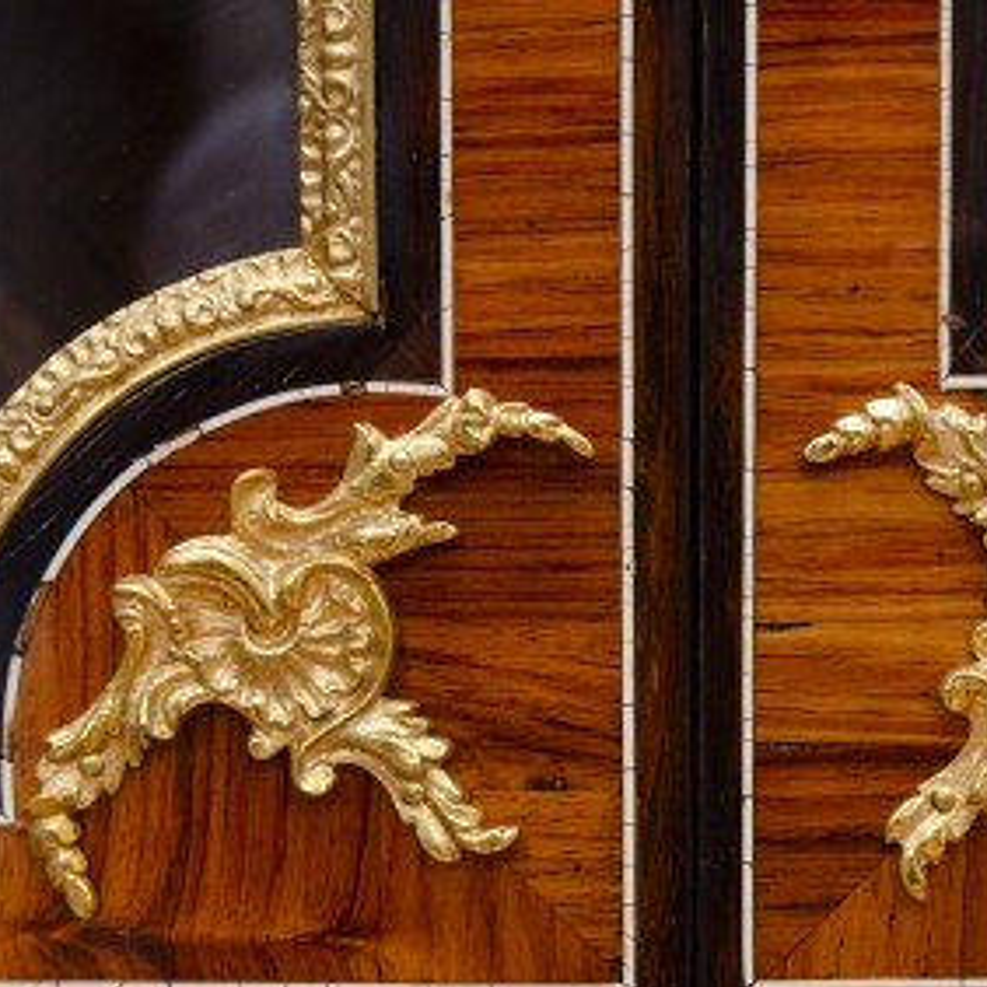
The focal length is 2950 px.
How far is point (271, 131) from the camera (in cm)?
57.3
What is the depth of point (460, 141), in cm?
57.0
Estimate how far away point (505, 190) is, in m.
0.570
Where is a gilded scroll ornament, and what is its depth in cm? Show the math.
Pixel: (288, 642)
Opposite edges: (43, 859), (540, 411)
Apparent size = √((540 − 43)² + (859 − 411)²) = 669 px
Real size ≈ 13.0 cm
Depth = focal length × real size / apparent size = 2950 × 13.0 / 669 = 57.3 cm
